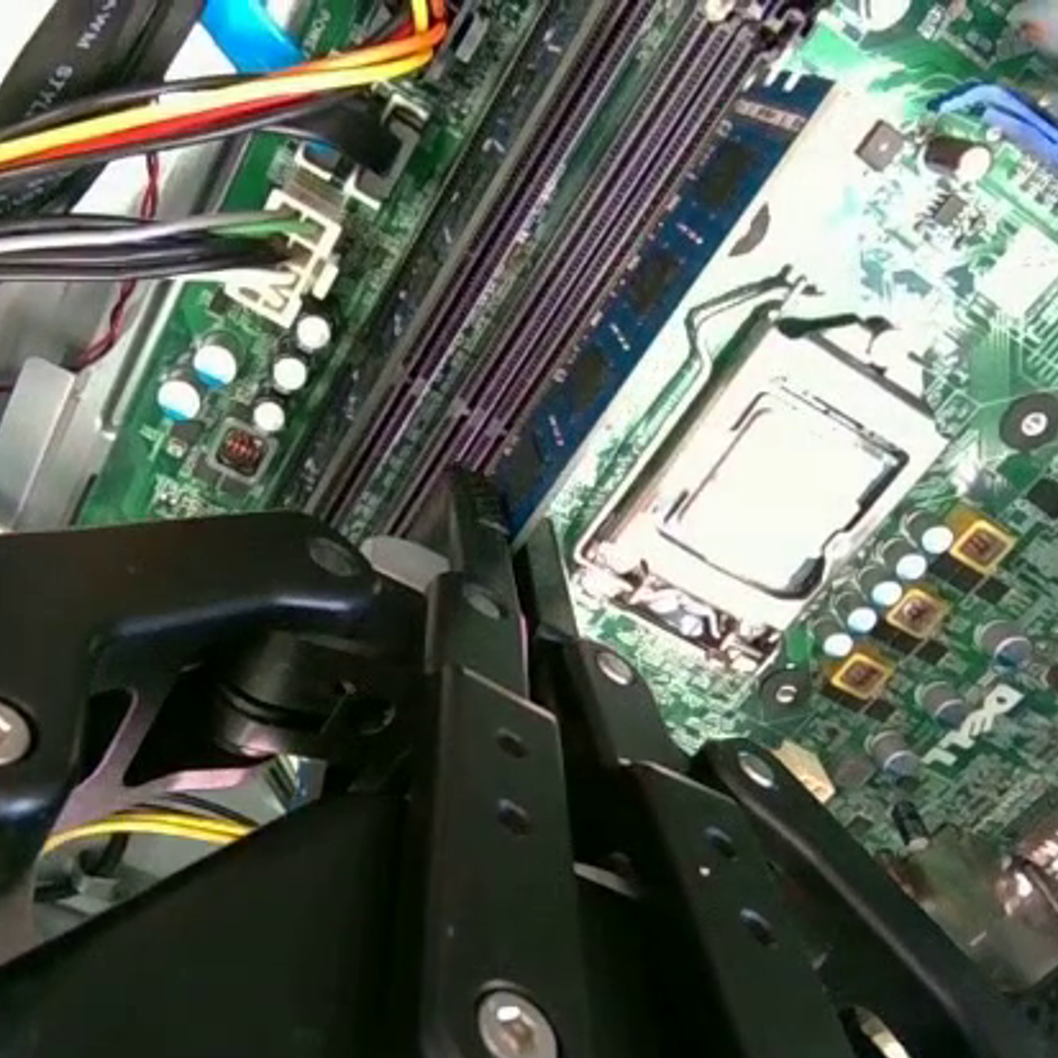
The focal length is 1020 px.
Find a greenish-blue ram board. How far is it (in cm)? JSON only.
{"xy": [682, 270], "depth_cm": 15.3}
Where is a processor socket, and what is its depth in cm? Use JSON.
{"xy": [777, 490], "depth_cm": 19.9}
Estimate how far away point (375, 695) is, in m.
0.11
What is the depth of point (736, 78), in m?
0.16
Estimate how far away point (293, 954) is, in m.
0.07
